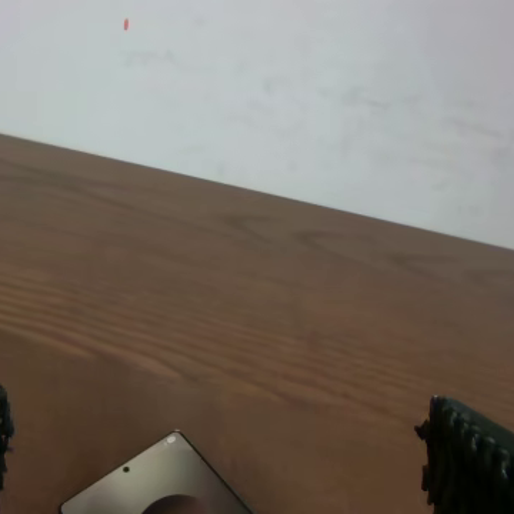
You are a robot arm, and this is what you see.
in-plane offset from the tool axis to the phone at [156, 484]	3.7 centimeters to the left, 14.1 centimeters down.
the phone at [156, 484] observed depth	24.1 centimeters.
